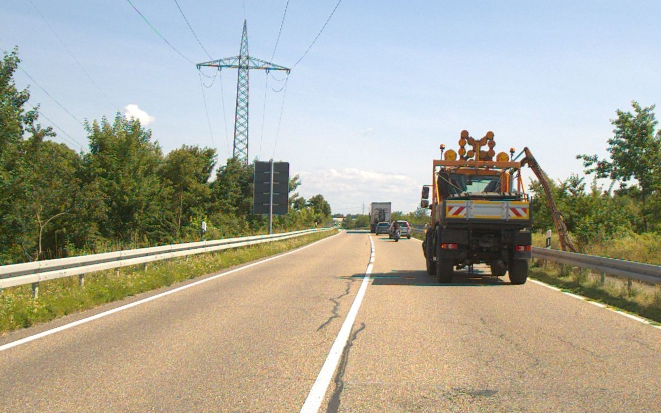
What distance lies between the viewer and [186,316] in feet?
43.3

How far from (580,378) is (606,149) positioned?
34304 millimetres

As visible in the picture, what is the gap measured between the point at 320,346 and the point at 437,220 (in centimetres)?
1269

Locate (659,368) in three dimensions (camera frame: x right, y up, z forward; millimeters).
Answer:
(3430, -1607, 8908)

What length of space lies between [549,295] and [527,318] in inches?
180

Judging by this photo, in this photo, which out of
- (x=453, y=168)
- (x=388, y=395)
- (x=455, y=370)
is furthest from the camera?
(x=453, y=168)

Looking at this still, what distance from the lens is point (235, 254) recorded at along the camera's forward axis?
27.9 meters

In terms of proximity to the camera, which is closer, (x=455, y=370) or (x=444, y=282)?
(x=455, y=370)

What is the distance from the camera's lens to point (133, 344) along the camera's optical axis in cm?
1028

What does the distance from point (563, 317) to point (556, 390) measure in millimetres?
6193

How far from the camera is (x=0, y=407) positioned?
22.7 feet

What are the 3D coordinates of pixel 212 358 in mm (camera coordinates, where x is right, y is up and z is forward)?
(-1295, -1590, 9395)

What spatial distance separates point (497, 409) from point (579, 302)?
32.0ft

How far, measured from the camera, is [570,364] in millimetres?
9219

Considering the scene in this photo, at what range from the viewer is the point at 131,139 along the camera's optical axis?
40083 mm

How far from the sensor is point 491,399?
742 cm

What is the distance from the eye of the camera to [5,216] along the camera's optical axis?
95.2 feet

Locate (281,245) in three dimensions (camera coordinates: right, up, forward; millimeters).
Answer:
(-2239, -1700, 39349)

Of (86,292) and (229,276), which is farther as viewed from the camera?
(229,276)

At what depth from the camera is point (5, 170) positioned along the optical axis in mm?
32970

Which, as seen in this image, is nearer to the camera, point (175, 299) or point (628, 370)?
point (628, 370)

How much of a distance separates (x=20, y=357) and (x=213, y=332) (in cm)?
278

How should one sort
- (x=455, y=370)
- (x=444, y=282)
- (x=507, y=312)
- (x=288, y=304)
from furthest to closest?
(x=444, y=282)
(x=288, y=304)
(x=507, y=312)
(x=455, y=370)
